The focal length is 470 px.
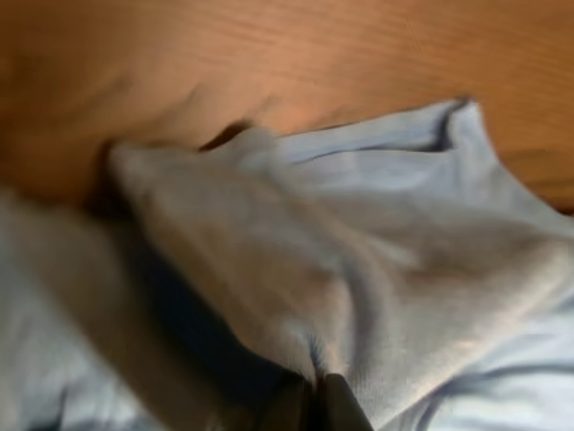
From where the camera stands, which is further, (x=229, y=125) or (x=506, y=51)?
(x=506, y=51)

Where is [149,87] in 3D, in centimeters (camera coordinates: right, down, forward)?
(-5.5, -5.1, 19.4)

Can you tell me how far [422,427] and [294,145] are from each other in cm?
19.7

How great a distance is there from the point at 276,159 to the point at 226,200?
3.2 cm

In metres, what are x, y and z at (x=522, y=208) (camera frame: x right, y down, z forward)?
(0.134, -0.004, 0.259)

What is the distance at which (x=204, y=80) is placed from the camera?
0.651 ft

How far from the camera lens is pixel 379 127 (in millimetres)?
225

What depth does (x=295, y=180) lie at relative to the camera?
0.713 ft

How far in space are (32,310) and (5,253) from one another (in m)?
0.027

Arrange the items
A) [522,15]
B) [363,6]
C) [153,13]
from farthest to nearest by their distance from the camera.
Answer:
[522,15]
[363,6]
[153,13]

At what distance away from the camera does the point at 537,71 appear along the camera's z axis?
0.241 m

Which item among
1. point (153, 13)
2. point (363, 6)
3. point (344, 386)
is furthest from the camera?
point (363, 6)

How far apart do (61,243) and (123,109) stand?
0.194 feet

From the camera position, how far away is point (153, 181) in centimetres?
19.4

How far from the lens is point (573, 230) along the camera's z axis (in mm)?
274

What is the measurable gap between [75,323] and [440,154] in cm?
18.5

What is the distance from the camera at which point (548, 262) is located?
0.261 metres

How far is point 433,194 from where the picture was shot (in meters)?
0.243

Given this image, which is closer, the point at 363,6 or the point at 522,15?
the point at 363,6

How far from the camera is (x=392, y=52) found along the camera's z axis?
21.7 centimetres

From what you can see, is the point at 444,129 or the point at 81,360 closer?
the point at 81,360

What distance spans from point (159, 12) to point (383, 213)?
0.440ft

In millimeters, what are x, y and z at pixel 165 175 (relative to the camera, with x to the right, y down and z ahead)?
(-49, -16, 195)
